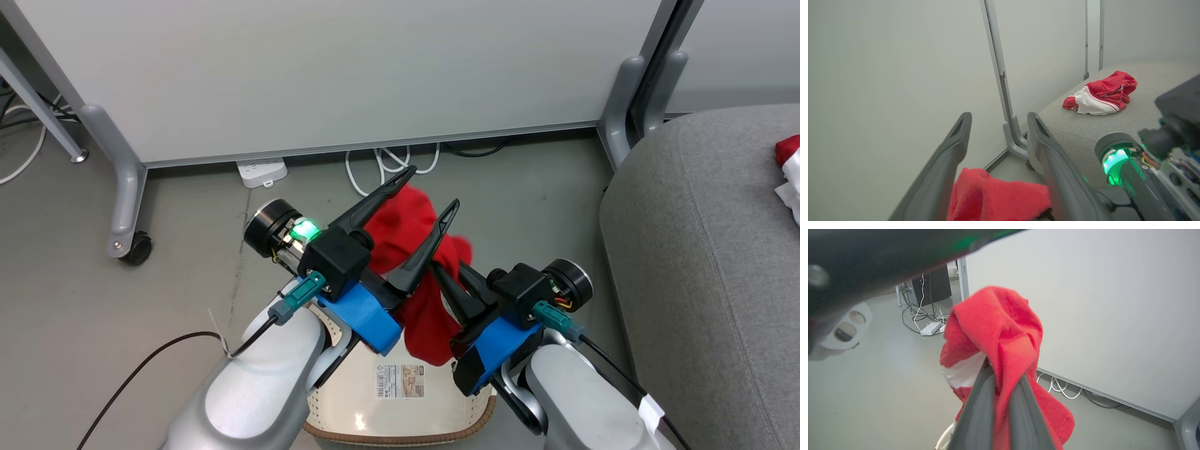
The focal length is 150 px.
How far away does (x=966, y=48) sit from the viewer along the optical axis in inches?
23.65

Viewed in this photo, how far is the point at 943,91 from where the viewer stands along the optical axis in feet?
1.83

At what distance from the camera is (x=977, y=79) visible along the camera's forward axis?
656 mm

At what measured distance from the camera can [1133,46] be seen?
1097mm

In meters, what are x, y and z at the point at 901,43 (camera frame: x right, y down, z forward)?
(-0.311, -0.190, 0.448)

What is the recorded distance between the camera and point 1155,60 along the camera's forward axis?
0.86 metres

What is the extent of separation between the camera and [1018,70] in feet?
2.71

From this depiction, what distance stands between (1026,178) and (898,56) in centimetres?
72.5

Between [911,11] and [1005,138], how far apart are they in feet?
2.23

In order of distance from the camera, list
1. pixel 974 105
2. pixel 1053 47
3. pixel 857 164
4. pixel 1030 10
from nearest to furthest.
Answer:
pixel 857 164
pixel 974 105
pixel 1030 10
pixel 1053 47

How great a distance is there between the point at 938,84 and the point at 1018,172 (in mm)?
583

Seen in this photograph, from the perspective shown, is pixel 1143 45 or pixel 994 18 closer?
pixel 994 18

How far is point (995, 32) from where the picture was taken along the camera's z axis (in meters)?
0.69

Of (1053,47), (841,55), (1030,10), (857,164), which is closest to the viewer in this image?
(841,55)

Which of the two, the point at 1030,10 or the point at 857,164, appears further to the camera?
the point at 1030,10

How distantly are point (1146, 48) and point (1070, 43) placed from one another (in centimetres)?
53.1

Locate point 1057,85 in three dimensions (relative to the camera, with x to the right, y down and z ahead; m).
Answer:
(0.417, -0.157, 1.147)

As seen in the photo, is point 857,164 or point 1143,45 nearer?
point 857,164

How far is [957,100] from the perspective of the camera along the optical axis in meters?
0.60

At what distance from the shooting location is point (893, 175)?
481mm

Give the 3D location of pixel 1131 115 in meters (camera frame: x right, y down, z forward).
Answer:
(0.381, 0.027, 0.429)

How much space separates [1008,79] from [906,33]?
47.8cm

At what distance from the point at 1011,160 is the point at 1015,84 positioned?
0.44 m
